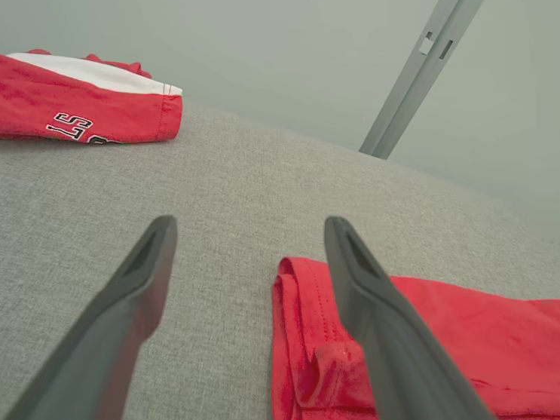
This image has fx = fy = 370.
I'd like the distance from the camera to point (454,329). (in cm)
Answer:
The depth is 25 cm.
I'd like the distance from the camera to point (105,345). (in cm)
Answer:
The depth is 7 cm.
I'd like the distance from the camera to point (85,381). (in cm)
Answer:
The depth is 6 cm.
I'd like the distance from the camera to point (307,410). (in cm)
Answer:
The depth is 17 cm.
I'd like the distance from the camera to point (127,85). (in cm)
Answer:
The depth is 31 cm.
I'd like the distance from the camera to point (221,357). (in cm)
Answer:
The depth is 19 cm.
